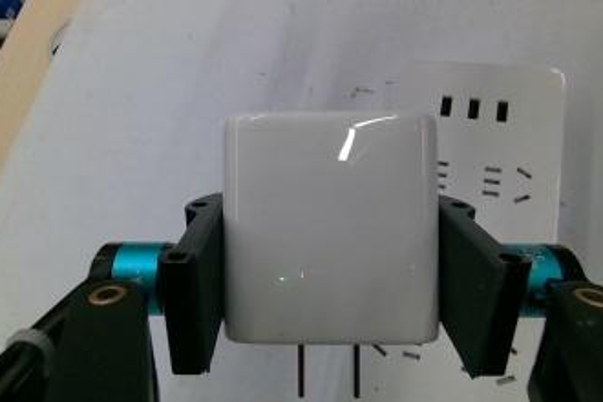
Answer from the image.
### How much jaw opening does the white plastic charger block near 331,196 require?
Around 4.6 cm, I'd say.

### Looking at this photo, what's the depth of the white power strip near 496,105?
Somewhere near 20.7 cm.

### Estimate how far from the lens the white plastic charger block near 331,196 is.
Depth: 8.5 cm.

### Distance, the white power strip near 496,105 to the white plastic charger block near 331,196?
The distance is about 16.7 cm.

